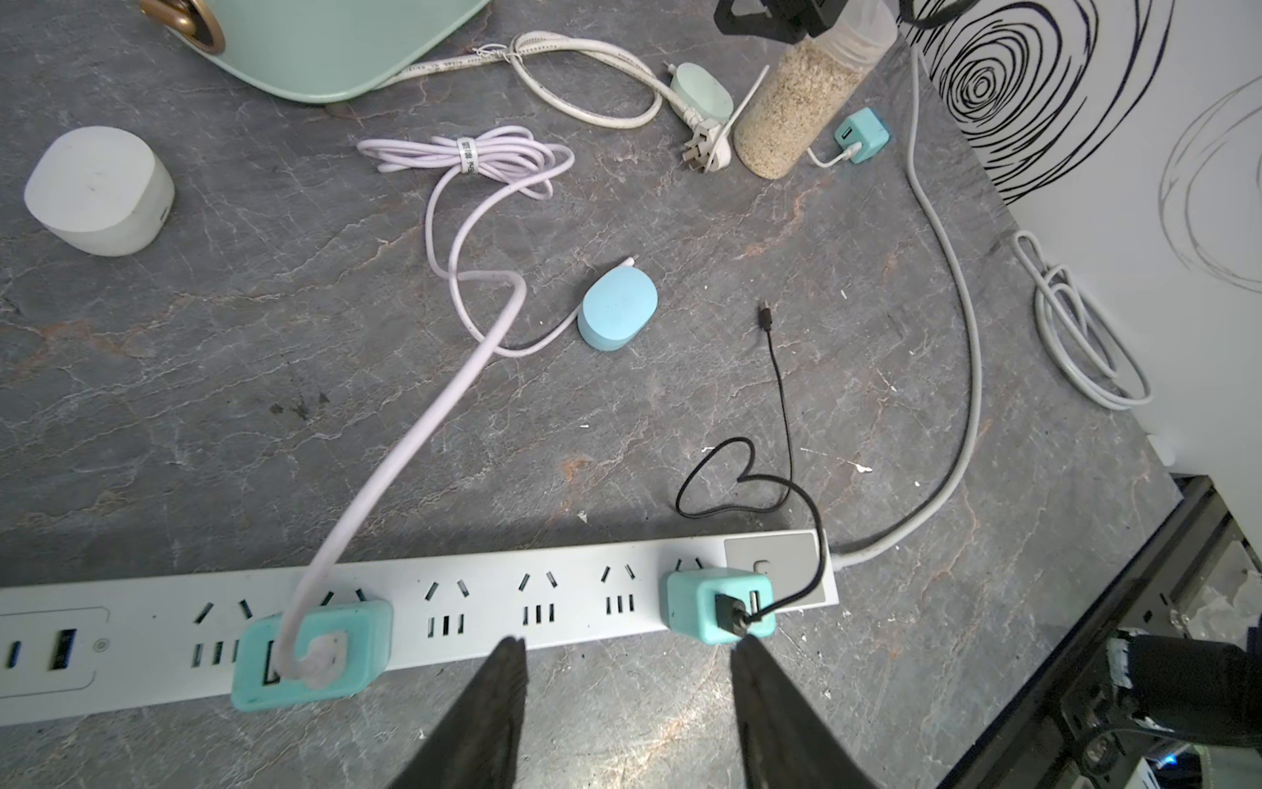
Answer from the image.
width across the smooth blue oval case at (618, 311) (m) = 0.042
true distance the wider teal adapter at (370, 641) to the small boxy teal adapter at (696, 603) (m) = 0.130
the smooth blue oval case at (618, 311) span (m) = 0.062
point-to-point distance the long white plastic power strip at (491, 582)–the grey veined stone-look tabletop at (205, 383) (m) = 0.176
